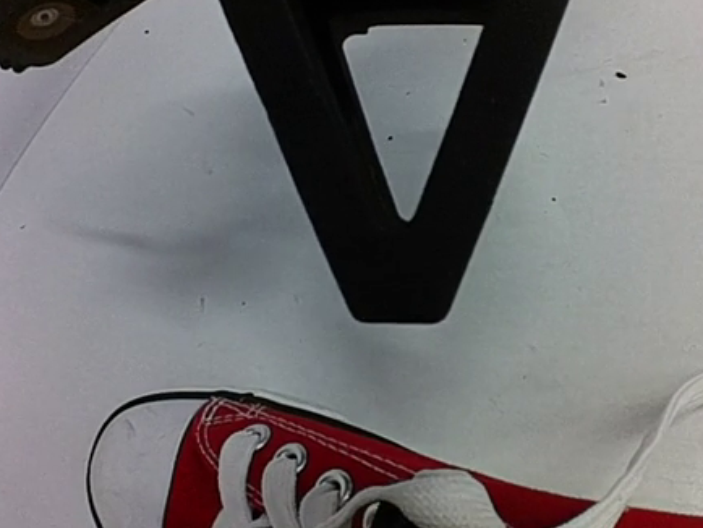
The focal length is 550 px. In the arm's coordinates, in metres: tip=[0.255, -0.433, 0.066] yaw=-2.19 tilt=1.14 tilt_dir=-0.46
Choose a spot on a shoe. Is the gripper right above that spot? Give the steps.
Shoe: at (232, 501)
Spot straight below the gripper: (496, 525)
Offset right in the image ~ -0.056 m
Offset up in the image ~ 0.001 m
Image right, in the arm's axes = (cos(yaw), sin(yaw)) = (cos(-2.19), sin(-2.19)) = (-0.580, -0.814)
Image up, in the arm's axes = (-sin(yaw), cos(yaw)) = (0.814, -0.580)
Move = offset right * image right + offset up * image up = -0.056 * (-0.580, -0.814) + 0.001 * (0.814, -0.580) = (0.033, 0.045) m
Target = tip + move = (0.255, -0.433) + (0.033, 0.045) = (0.288, -0.388) m
Length of the move = sqrt(0.033**2 + 0.045**2) = 0.056 m
Lined up (within 0.02 m)? 0.056 >= 0.02, so no
